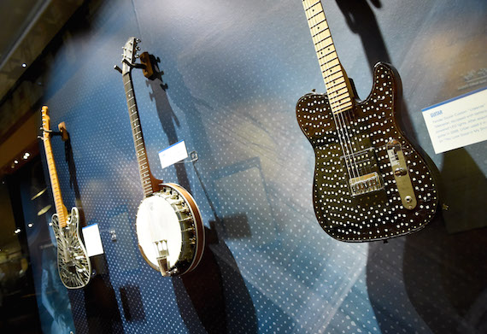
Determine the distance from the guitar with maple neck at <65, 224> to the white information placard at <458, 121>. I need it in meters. about 1.85 m
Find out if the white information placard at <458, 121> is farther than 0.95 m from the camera yes
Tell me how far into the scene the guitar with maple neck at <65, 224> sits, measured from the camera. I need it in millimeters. about 2348 mm
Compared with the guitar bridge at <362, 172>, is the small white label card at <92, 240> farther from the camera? yes
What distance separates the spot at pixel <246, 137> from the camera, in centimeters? about 174 cm
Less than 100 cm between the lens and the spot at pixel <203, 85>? no
